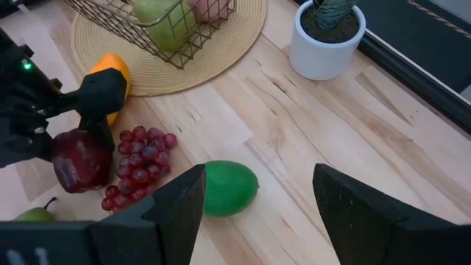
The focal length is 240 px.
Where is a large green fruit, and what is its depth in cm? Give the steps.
Position in the image: (231, 179)
Endpoints: (230, 215), (233, 162)
Size in pixels = sqrt((233 - 230)^2 + (215 - 162)^2) = 53 px
Actual size ≈ 5.9 cm
Depth = focal length * actual size / size in pixels = 240 * 5.9 / 53 = 26.7 cm
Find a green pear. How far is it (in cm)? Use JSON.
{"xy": [37, 214], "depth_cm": 29.5}
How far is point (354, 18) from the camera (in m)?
0.324
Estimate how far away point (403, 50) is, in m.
1.372
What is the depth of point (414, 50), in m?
1.360
